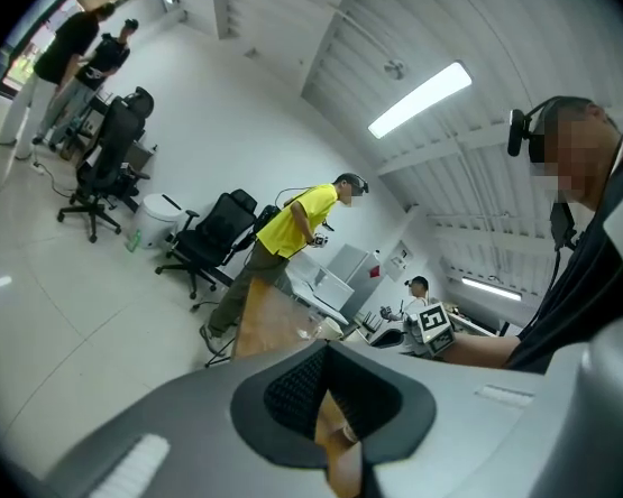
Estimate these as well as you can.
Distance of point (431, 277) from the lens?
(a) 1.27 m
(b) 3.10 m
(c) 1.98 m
(b)
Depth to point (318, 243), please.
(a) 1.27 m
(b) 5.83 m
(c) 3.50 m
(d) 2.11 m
(a)
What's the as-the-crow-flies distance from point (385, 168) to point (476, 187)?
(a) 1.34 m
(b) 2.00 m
(a)
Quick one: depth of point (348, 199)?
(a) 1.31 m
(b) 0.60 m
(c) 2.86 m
(a)
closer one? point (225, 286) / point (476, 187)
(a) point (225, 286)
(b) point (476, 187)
(b)
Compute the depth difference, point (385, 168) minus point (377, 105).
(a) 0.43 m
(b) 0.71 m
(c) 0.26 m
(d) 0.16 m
(b)
